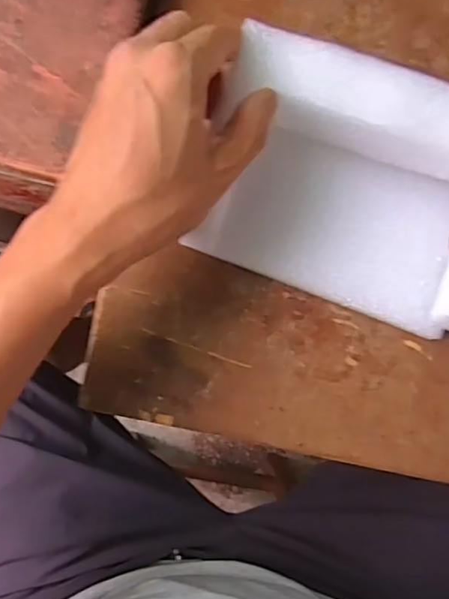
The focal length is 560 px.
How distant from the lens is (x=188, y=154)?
27.2 cm

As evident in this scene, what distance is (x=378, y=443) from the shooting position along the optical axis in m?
0.365

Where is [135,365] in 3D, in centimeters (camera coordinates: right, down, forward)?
(-5.7, 4.3, 35.0)

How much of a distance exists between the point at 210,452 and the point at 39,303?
0.949 m

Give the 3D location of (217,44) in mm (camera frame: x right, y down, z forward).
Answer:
(-4, -116, 288)

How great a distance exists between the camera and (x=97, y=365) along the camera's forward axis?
0.346 meters

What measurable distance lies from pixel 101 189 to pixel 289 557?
37.6 centimetres

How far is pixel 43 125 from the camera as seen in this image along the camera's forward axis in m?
0.341

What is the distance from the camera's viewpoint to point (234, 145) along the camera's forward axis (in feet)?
0.956

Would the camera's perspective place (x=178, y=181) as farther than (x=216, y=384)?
No

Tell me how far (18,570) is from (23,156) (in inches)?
12.51

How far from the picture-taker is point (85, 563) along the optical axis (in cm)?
43.2

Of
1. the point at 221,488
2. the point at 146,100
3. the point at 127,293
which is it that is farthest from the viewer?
the point at 221,488

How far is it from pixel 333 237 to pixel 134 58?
0.157 meters

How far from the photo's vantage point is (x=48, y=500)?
0.446m

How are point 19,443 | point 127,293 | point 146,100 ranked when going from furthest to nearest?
point 19,443
point 127,293
point 146,100

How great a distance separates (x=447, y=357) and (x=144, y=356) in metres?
0.198

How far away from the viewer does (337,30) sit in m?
0.392

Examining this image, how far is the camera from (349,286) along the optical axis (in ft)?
1.196

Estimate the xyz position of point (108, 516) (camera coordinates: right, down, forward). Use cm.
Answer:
(-10.0, 18.7, 45.6)

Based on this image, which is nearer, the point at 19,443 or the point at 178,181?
the point at 178,181

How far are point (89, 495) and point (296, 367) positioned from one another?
0.739ft

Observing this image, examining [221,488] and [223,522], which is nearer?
[223,522]
